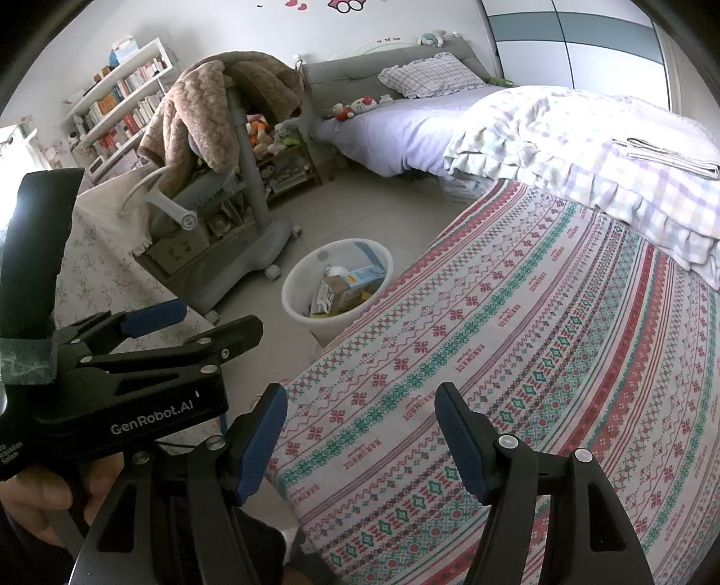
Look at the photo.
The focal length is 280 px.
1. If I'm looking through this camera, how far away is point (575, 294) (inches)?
10.3
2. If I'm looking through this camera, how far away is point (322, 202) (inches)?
57.0
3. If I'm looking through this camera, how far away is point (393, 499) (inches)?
7.8
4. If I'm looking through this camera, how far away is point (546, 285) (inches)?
11.2
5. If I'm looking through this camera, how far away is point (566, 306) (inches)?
10.1
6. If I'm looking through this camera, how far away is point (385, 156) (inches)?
39.6
